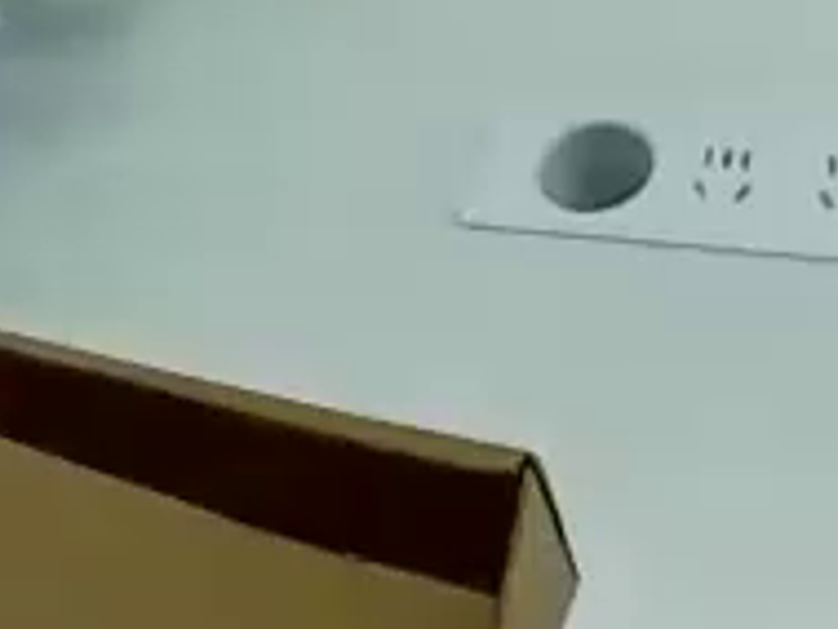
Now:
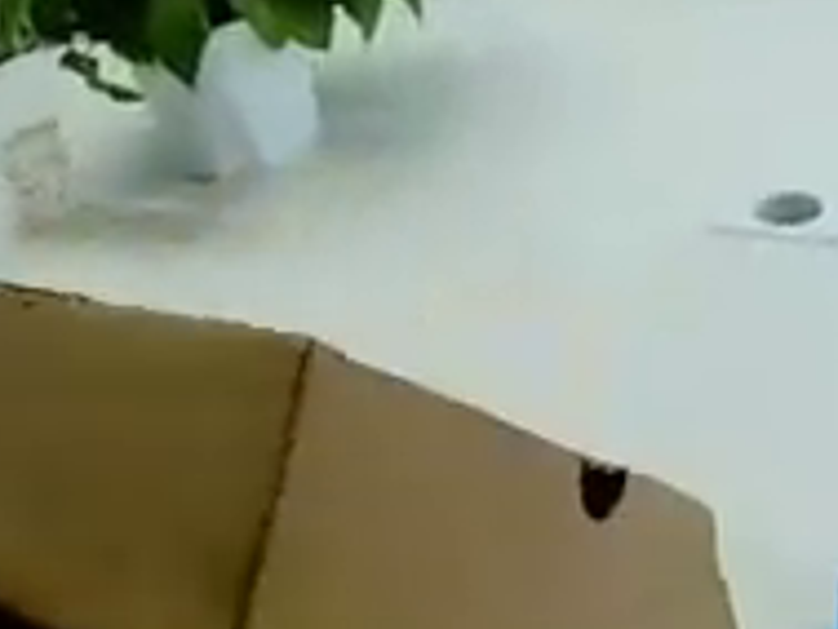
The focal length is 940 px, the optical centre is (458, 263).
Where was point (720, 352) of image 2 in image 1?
hidden
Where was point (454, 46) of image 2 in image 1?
out of view
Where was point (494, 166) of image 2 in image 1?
[179, 83]
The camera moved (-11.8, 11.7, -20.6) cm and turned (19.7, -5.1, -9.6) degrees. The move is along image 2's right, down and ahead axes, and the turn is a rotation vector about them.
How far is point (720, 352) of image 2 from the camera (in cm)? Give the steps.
Match in image 1: hidden, so can't triangulate
Depth ≈ 41.9 cm
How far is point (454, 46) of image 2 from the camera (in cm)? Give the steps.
Match in image 1: out of view, so can't triangulate
Depth ≈ 96.5 cm
